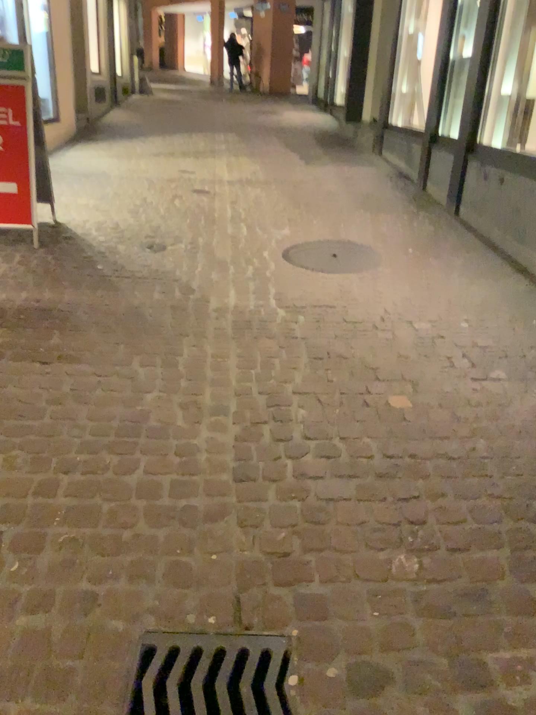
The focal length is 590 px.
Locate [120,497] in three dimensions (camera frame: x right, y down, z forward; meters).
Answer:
(-0.46, 0.46, 1.85)

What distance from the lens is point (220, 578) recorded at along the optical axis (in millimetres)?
1614

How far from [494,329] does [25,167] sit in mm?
2981

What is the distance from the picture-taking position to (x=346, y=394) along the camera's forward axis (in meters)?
2.45

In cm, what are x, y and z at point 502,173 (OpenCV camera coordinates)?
(174, -131, 438)

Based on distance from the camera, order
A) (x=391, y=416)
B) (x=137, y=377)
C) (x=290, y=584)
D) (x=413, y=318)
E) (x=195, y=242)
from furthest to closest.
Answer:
1. (x=195, y=242)
2. (x=413, y=318)
3. (x=137, y=377)
4. (x=391, y=416)
5. (x=290, y=584)

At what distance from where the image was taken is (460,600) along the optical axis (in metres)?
1.54

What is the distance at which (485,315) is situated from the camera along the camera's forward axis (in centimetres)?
323

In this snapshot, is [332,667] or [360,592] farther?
[360,592]

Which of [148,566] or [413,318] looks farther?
[413,318]

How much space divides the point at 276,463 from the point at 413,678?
839 mm

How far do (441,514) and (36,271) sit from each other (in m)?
2.73

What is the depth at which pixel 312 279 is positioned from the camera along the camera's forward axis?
3.67 m

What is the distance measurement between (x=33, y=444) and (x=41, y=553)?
51cm

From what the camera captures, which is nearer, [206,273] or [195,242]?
[206,273]

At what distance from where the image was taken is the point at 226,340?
2871mm

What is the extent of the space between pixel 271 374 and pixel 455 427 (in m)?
0.80

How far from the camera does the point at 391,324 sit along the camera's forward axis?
3092 mm

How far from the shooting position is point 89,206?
4781mm

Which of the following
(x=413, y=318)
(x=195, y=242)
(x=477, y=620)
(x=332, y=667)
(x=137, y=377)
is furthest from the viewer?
(x=195, y=242)

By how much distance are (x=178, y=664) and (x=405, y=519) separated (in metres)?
0.77

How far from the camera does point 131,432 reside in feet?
7.05

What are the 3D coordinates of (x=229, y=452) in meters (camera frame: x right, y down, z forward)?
(-0.13, 0.36, 2.10)
